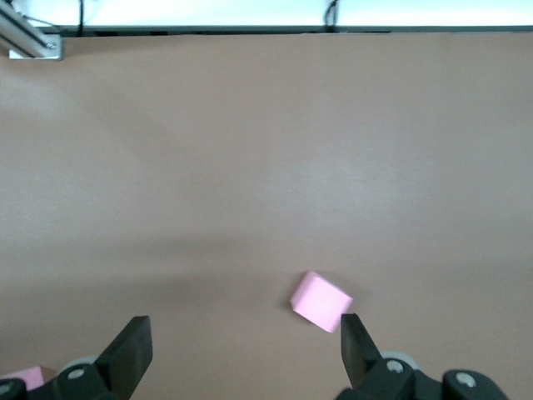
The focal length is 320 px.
To grab the pink block at (317, 299), do I steer left or right?

Right

What's the forward offset of the pink block at (317, 299) from the fingertips along the tool axis (inches)?

Approximately 11.6 inches

